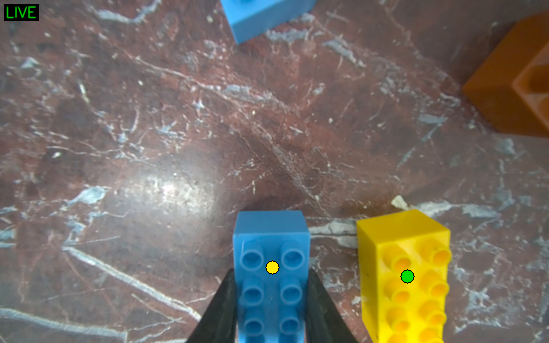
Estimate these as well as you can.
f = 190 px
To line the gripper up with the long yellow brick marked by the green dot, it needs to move 0.060 m to the right.
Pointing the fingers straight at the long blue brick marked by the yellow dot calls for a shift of 0.000 m to the right and 0.017 m up.
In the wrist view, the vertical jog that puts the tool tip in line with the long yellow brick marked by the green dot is 0.010 m up.
